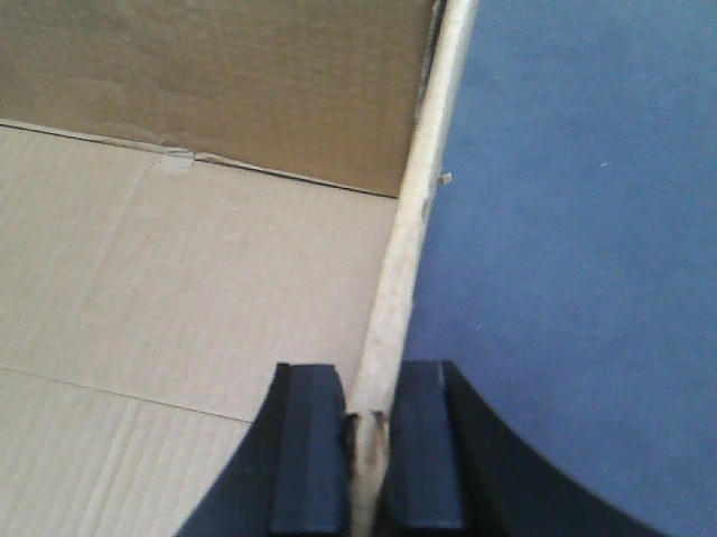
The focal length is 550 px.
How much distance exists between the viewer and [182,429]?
271 millimetres

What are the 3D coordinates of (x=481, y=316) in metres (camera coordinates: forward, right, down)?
(0.466, 0.104, 0.056)

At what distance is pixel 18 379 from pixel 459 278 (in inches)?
12.24

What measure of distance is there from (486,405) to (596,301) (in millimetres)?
445

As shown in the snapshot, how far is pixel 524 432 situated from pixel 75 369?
32.4cm

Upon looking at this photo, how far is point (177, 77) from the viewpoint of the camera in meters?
0.280

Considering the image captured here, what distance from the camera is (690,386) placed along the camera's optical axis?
1.476ft

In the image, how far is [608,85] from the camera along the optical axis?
642 mm

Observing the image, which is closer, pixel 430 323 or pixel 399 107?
pixel 399 107

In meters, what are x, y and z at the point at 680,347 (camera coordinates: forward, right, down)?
(0.469, 0.271, 0.082)

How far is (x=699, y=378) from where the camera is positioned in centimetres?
45.3

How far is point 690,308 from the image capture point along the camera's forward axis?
1.599 feet

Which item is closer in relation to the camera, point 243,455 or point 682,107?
point 243,455

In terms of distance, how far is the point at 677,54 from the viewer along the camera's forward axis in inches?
25.92

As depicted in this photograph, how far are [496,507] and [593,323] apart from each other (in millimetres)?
458

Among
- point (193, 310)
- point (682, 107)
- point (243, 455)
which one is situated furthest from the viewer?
point (682, 107)

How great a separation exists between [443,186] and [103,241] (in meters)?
0.267

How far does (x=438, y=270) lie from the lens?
0.427 m

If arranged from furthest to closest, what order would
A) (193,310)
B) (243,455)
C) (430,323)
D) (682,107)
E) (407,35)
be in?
1. (682,107)
2. (430,323)
3. (193,310)
4. (407,35)
5. (243,455)

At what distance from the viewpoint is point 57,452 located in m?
0.268

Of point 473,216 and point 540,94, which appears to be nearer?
point 473,216

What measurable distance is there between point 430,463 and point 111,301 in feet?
0.862

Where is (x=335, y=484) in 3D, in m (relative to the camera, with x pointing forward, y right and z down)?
(0.076, -0.003, 0.032)
